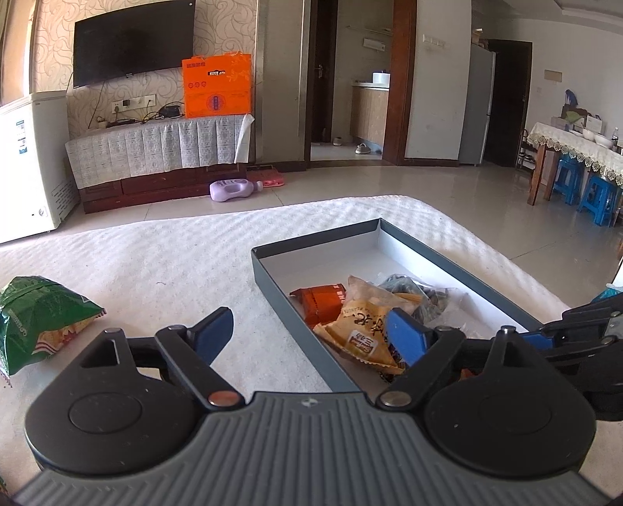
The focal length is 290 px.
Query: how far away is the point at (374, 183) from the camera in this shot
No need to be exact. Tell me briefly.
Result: Approximately 7 feet.
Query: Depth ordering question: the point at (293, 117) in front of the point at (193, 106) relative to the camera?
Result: no
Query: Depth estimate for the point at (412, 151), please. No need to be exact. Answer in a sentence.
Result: The camera is 9 feet from the point at (412, 151).
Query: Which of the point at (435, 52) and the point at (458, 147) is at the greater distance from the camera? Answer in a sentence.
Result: The point at (458, 147) is deeper.
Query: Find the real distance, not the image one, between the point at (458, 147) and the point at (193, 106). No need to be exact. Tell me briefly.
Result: Approximately 9 feet.
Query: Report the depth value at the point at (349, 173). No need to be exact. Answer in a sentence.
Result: The depth is 8 feet.
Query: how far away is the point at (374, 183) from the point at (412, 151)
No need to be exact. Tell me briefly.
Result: Best guess: 3 feet.
